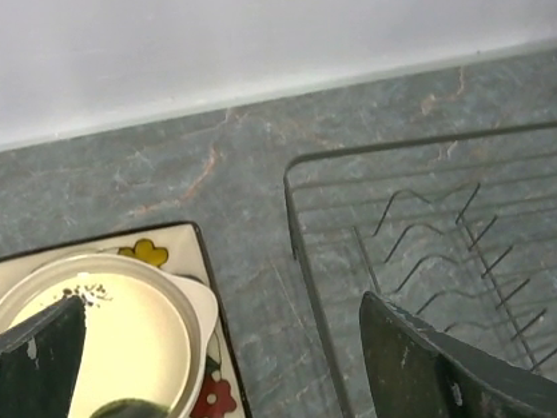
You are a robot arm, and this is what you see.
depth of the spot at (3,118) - 54.4 cm.
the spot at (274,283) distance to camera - 49.4 cm.
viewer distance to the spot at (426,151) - 60.6 cm.
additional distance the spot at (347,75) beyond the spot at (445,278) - 14.9 cm.
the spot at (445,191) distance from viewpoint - 57.6 cm.
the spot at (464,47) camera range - 71.1 cm.
